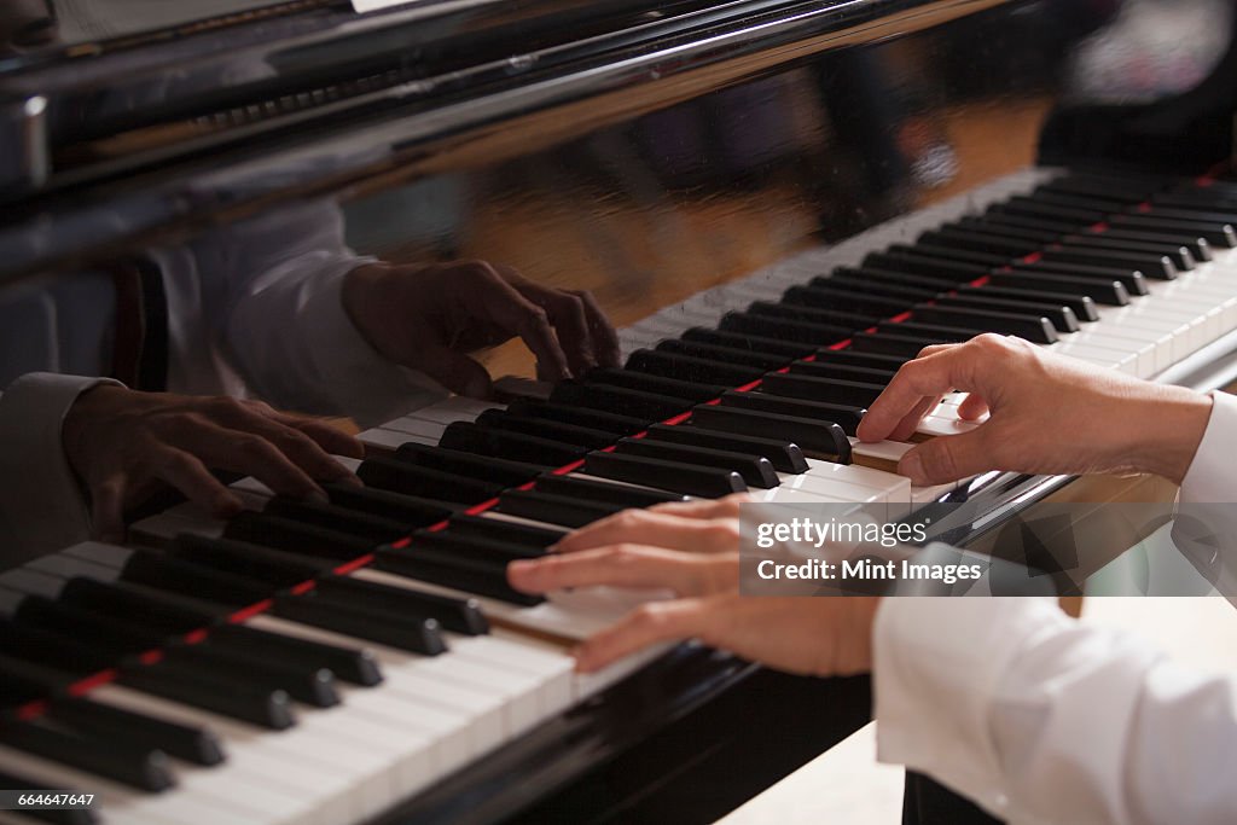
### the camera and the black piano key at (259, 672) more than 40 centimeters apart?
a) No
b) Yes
b) Yes

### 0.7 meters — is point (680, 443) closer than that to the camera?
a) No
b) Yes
a) No

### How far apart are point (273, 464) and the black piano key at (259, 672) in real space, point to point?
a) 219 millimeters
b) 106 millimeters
b) 106 millimeters

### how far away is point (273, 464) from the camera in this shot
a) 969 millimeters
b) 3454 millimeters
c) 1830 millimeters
a) 969 millimeters

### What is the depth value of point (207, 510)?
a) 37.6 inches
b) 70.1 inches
a) 37.6 inches

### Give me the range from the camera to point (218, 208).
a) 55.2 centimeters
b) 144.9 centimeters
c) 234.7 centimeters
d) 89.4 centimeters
d) 89.4 centimeters

